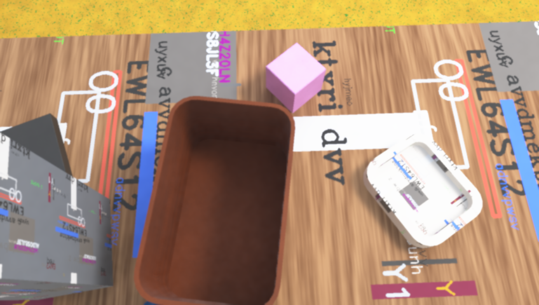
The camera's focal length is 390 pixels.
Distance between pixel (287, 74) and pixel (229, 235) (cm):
13.9
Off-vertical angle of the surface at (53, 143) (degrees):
89
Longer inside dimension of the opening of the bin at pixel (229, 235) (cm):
13.0
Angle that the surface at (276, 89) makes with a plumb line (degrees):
0
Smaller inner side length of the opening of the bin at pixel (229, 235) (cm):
8.1
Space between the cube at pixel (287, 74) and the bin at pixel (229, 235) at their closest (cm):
3.3
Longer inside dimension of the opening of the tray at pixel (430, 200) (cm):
6.7
